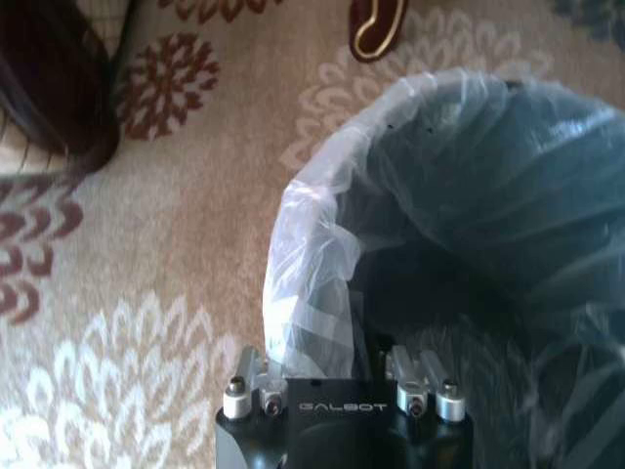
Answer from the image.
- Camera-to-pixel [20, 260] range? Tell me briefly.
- Maybe 0.535 metres.
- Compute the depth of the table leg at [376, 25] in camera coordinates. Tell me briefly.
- Depth: 0.541 metres.
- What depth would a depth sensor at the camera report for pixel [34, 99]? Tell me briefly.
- Somewhere near 0.443 metres.
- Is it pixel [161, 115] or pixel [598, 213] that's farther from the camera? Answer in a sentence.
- I think pixel [161, 115].
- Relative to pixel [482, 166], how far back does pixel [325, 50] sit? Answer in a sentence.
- Pixel [325, 50] sits 0.356 metres further back.
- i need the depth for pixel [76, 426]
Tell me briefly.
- Somewhere near 0.424 metres.
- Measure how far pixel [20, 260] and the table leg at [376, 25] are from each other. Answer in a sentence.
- They're about 0.676 metres apart.
